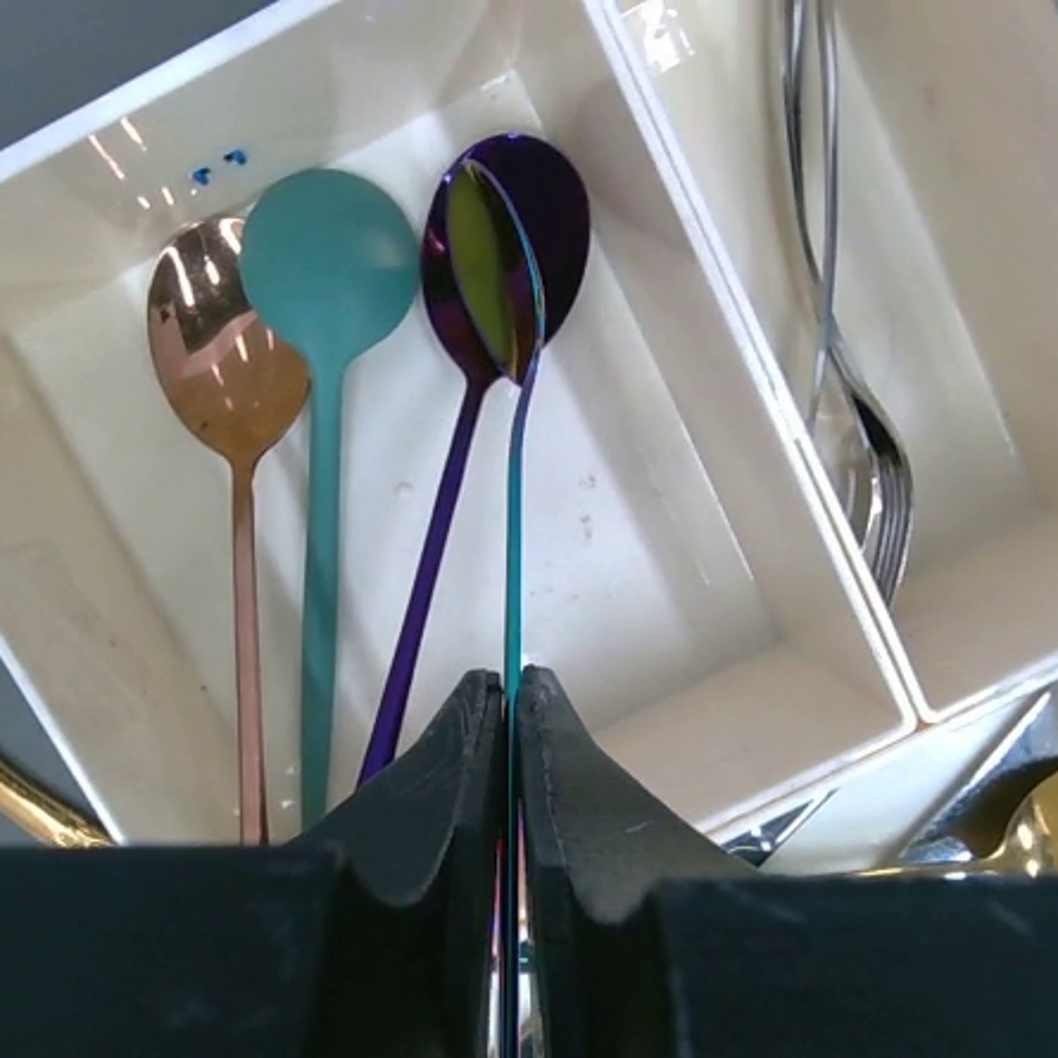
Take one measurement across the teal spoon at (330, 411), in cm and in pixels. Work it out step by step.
Real span: about 15.0 cm
Opposite edges: (330, 169), (330, 776)
Span in the image = 776 - 169 = 607 px
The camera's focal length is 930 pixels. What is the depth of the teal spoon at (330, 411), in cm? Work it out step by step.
Depth = focal length * real span / span in the image = 930 * 15.0 / 607 = 23.0 cm
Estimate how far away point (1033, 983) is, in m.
0.03
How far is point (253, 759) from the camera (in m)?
0.24
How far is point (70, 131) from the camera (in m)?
0.15
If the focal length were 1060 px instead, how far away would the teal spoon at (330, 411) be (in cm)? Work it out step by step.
Depth = focal length * real span / span in the image = 1060 * 15.0 / 607 = 26.2 cm
